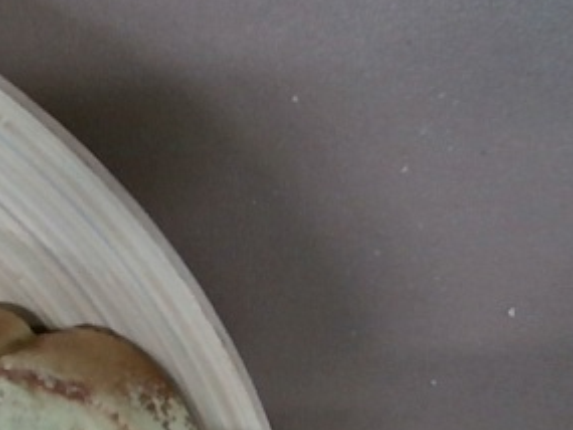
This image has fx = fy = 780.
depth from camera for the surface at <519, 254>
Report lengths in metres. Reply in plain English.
0.184 meters from the camera.
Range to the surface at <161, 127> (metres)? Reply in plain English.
Close to 0.176 meters.
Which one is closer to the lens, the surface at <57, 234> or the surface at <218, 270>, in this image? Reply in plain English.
The surface at <57, 234> is closest.
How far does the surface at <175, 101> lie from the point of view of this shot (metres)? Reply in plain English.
Depth: 0.174 meters.
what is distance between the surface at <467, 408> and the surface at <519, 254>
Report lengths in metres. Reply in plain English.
That's roughly 0.040 meters.
